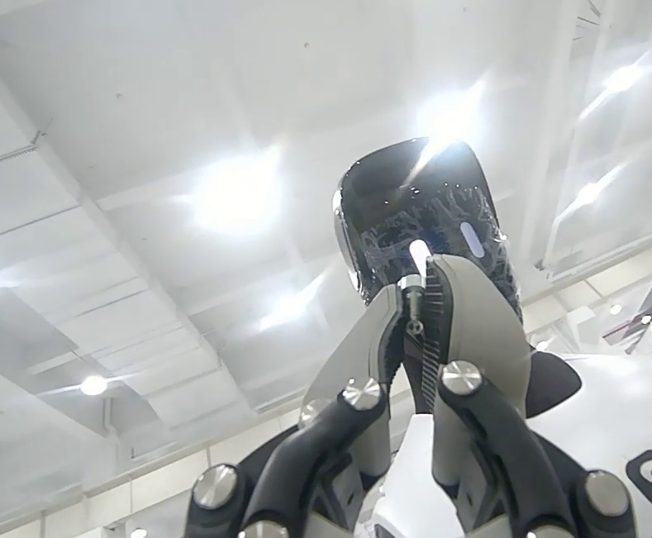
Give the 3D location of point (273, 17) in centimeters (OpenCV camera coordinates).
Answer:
(-36.3, -186.0, 303.8)

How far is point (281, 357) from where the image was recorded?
16.570 ft

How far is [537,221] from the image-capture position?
4341mm

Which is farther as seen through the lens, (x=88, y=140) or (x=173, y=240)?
(x=173, y=240)

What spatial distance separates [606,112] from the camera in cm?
359.1

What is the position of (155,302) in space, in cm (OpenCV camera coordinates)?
(-155.4, 31.1, 398.9)

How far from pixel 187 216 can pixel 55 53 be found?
1.455 metres

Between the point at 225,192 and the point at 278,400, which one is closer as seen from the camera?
the point at 225,192

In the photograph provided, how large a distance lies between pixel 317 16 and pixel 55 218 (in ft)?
8.389

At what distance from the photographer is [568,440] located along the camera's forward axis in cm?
23.1

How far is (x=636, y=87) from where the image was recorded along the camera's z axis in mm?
3437

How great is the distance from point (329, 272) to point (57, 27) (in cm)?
292.2

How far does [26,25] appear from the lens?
2.853m

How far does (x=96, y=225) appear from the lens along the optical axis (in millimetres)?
3485

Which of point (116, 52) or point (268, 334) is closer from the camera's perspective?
point (116, 52)

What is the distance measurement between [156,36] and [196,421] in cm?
410.6

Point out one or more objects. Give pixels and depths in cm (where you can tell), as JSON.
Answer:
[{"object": "small screw", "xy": [414, 292]}, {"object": "ceiling lights", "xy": [240, 189], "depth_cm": 370.6}]

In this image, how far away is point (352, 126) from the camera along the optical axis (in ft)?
11.632
